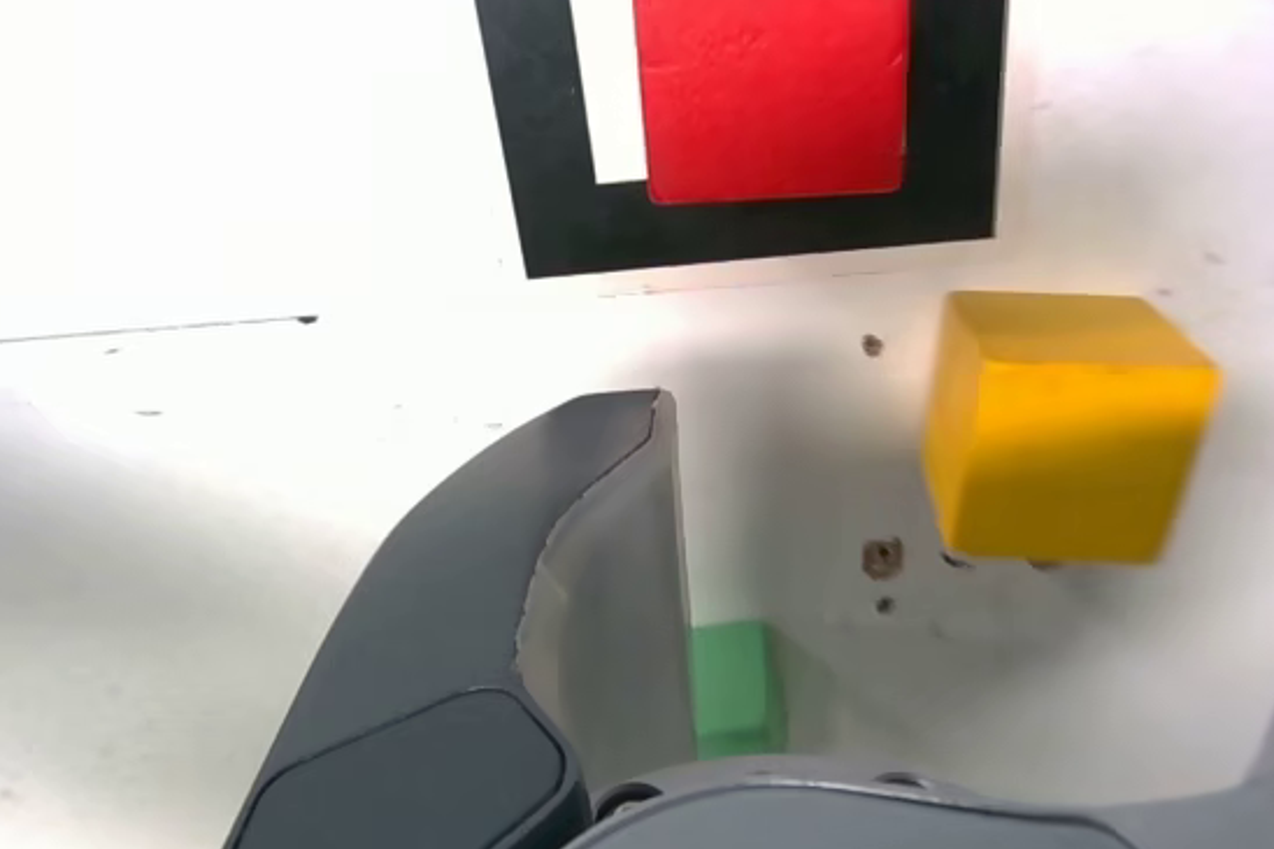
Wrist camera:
required jaw opening for the yellow cube @ (1065, 422) (inches): 2
the green cube @ (735, 687) to the yellow cube @ (1065, 422) dist (inches): 4
the yellow cube @ (1065, 422) depth (from camera) (inches): 6
